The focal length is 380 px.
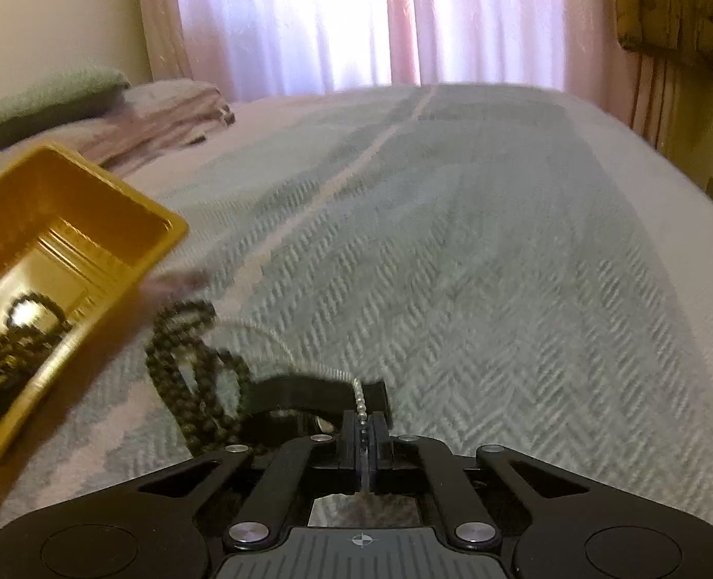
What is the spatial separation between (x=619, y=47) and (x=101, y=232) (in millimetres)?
1959

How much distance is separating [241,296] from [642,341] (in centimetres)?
28.0

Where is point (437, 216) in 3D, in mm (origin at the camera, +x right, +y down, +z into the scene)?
(74, -68, 347)

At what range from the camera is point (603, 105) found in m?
1.379

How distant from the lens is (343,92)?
1154 mm

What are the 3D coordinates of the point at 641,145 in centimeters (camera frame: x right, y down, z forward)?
(54.9, -29.9, 56.8)

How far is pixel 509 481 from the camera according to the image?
0.068 m

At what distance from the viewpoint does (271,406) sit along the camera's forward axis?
0.558ft

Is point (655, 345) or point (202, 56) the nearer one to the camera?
point (655, 345)

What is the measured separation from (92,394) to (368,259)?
0.224 m

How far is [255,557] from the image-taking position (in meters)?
0.047

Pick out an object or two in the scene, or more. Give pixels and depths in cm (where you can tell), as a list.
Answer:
- grey herringbone bedspread (492, 280): 26.1 cm
- tray (78, 177): 28.6 cm
- black watch (306, 394): 17.5 cm
- thin white pearl chain (361, 405)
- brown jacket (682, 17)
- dark bead necklace (191, 378)

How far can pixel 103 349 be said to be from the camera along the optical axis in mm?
236

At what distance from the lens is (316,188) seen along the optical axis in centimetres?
43.9

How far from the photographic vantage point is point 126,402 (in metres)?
0.202

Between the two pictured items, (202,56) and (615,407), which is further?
(202,56)

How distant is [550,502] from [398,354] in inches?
6.55

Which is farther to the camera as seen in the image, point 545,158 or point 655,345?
point 545,158
